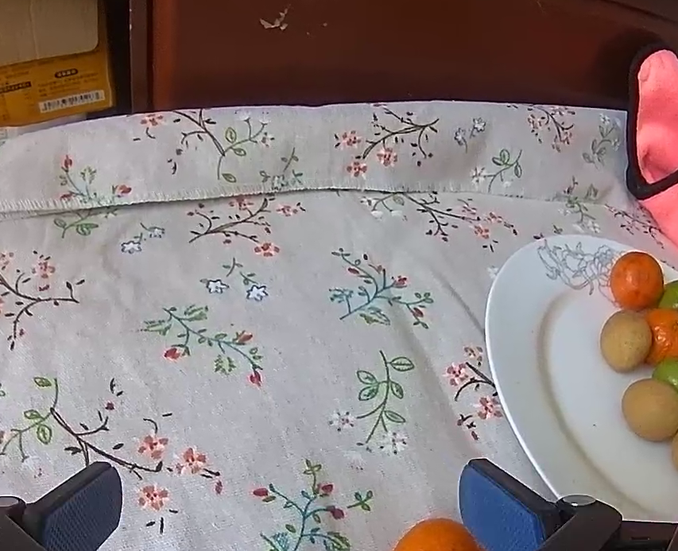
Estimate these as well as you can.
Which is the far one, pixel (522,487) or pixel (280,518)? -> Pixel (280,518)
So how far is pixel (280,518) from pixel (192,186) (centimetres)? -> 17.2 cm
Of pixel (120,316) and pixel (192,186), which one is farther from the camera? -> Pixel (192,186)
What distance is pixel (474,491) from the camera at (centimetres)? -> 13.3 cm
